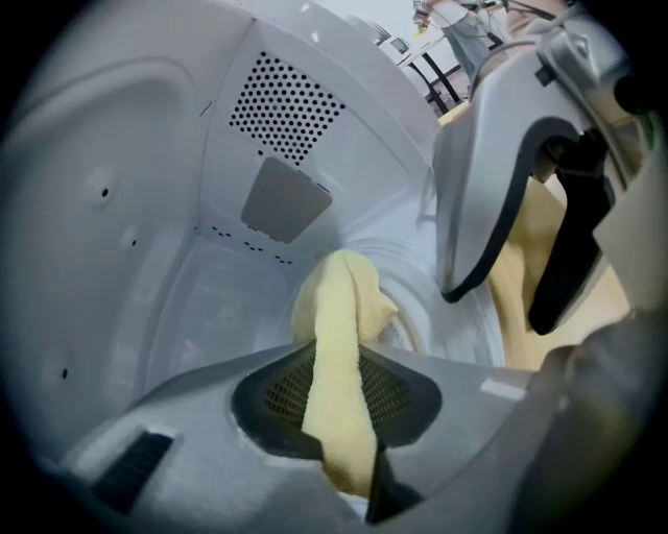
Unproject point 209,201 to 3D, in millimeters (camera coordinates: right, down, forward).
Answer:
(-145, -73, 147)

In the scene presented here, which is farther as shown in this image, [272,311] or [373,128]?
[272,311]

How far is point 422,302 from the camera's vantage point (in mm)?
100

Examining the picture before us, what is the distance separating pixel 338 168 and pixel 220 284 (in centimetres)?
23.1

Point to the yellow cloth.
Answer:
(339, 364)

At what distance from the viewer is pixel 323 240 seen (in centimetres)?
19.1

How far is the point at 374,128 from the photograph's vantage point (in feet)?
0.272

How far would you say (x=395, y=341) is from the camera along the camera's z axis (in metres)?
0.107

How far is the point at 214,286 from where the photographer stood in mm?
205

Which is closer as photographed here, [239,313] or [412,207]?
[412,207]

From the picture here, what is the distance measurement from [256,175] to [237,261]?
159 millimetres

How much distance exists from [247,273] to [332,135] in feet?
0.759

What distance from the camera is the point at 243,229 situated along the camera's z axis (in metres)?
0.188

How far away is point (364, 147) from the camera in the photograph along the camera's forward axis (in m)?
0.095

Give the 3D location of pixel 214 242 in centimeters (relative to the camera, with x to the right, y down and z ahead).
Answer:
(-18.5, -3.4, 20.8)

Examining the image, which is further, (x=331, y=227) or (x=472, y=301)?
(x=331, y=227)

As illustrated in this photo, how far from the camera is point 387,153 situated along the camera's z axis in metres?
0.097

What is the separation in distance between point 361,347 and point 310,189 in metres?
0.133
